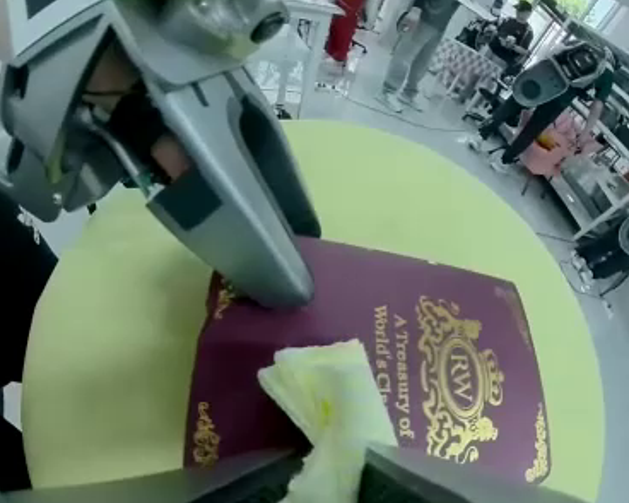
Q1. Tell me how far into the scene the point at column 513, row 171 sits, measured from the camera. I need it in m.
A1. 2.256 m

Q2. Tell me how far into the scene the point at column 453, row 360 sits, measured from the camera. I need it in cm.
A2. 12.3 cm

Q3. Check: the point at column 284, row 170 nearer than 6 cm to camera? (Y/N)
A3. N

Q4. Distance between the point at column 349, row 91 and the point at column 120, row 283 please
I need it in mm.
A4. 2620 mm

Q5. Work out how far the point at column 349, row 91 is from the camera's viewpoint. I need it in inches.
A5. 89.3 in

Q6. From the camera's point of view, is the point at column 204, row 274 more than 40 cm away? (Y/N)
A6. N

